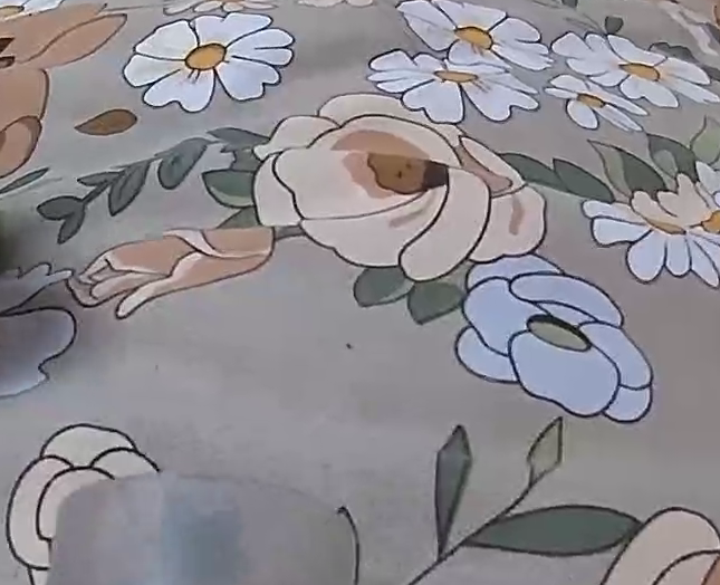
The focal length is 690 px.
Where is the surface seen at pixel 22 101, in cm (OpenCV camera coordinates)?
(-12.2, -8.1, 23.6)

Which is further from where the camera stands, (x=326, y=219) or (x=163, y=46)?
(x=163, y=46)

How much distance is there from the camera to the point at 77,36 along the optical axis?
278mm

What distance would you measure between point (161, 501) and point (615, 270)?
146 millimetres

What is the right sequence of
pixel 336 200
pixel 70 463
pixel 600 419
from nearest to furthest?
pixel 70 463
pixel 600 419
pixel 336 200

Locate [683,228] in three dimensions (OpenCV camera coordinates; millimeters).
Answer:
(106, -27, 206)

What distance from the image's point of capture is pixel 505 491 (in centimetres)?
13.2

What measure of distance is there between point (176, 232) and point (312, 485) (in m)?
0.083

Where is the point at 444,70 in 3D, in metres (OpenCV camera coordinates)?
(0.036, -0.088, 0.261)

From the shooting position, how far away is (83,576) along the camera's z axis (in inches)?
3.07

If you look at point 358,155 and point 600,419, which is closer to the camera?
point 600,419

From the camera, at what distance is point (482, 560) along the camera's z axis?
0.395 feet

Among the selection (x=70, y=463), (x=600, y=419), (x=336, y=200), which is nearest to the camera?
(x=70, y=463)

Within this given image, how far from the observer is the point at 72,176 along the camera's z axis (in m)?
0.198

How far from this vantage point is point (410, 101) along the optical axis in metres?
0.238

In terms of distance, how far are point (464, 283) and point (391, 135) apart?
6.9 centimetres

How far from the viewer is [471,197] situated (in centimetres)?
19.9

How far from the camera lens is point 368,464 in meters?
0.133

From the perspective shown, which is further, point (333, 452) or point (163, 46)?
point (163, 46)

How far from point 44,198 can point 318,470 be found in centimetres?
12.3

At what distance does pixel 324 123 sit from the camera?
0.222 meters

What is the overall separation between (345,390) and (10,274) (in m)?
0.096
